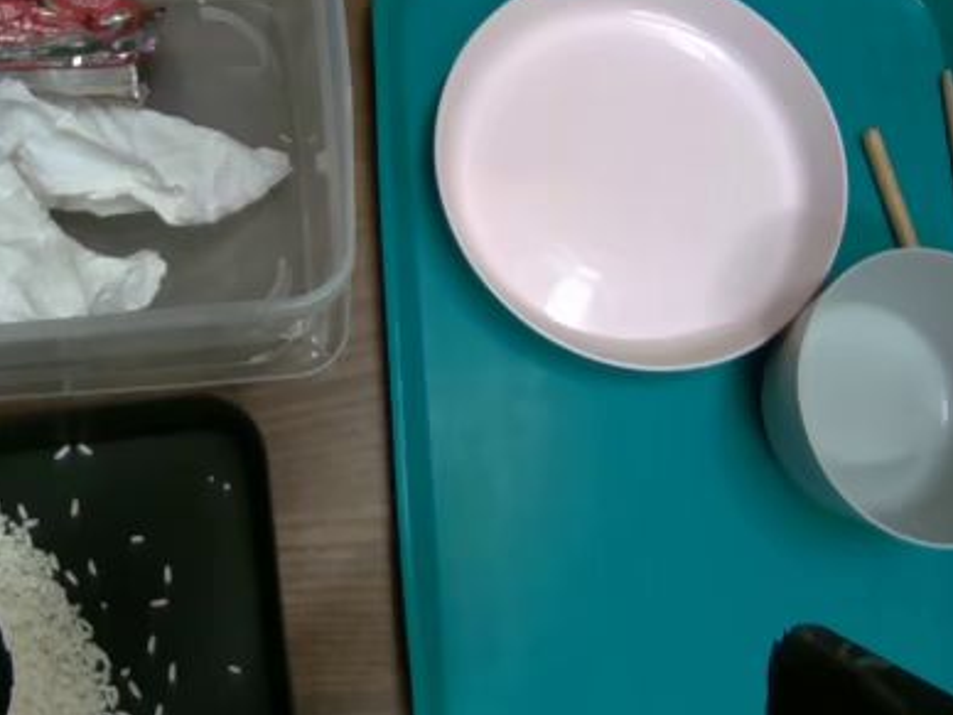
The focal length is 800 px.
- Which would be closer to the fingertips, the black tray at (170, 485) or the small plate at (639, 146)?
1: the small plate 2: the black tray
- 2
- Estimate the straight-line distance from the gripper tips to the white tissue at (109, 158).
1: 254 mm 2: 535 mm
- 1
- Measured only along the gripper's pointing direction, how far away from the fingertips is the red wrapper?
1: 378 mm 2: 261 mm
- 2
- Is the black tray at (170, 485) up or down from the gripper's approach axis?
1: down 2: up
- 1
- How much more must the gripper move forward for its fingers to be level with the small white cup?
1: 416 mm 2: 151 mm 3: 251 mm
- 3
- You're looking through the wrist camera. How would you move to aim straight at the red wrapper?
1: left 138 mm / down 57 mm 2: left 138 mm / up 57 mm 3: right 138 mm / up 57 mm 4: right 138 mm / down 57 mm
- 2
